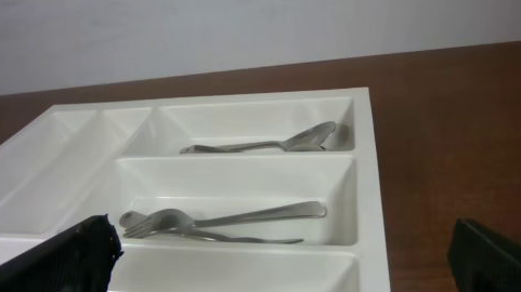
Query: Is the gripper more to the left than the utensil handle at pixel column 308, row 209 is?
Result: yep
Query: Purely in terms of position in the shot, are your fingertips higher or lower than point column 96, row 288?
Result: higher
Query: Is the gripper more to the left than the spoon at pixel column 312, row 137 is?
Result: yep
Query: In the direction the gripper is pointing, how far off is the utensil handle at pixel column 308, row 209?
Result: roughly 18.5 cm
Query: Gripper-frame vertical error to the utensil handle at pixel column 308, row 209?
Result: 15.2 cm down
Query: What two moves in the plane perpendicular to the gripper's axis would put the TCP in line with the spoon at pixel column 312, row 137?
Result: 3.5 cm right, then 12.6 cm down
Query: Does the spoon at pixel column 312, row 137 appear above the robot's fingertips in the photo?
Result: yep
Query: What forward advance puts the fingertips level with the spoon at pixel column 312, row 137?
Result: roughly 27.3 cm
